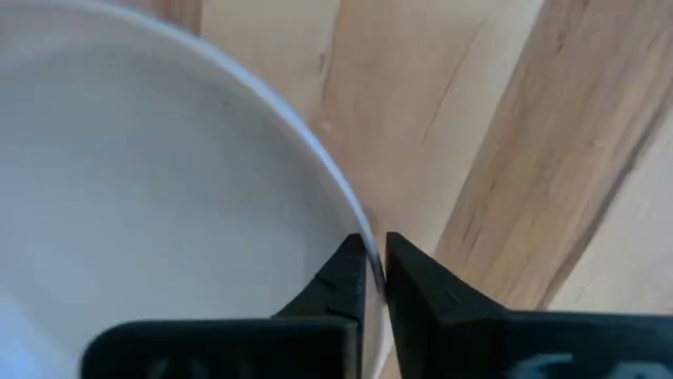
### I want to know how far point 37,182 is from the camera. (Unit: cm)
12.7

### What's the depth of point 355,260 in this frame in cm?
8.4

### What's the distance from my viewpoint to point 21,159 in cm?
12.3

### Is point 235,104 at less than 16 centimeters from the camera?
yes

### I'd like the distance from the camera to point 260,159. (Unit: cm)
11.3

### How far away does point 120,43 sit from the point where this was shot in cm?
10.2

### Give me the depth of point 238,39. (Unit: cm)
10.1

